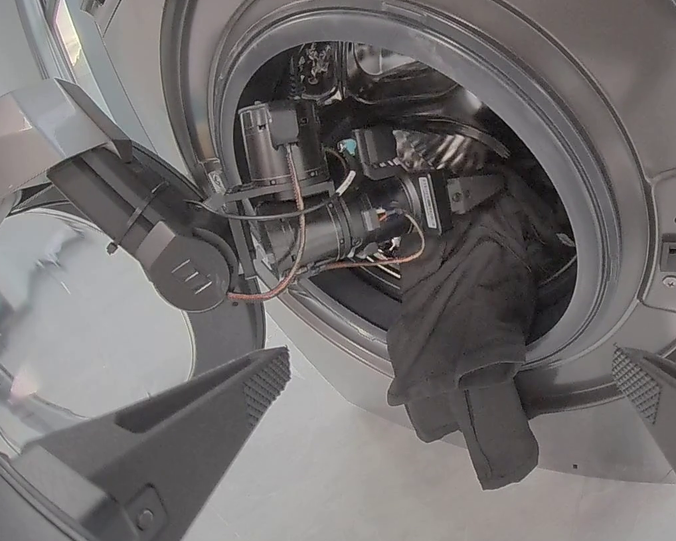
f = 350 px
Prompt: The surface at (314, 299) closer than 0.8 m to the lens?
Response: Yep

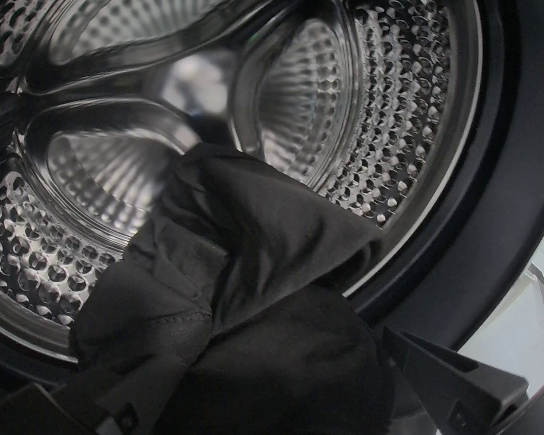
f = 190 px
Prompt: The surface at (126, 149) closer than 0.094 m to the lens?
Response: Nope

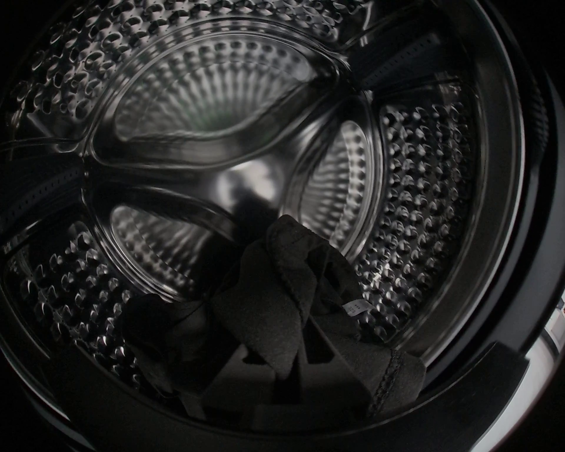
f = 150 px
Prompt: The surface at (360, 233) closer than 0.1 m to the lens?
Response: Nope

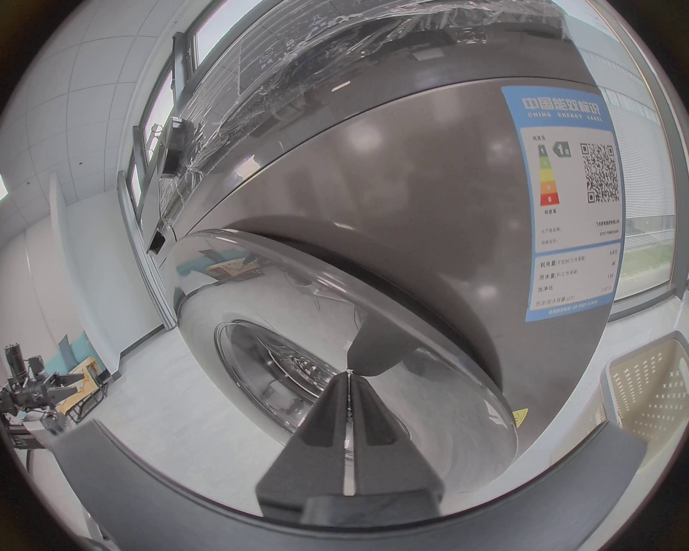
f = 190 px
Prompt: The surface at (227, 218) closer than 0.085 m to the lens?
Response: Nope

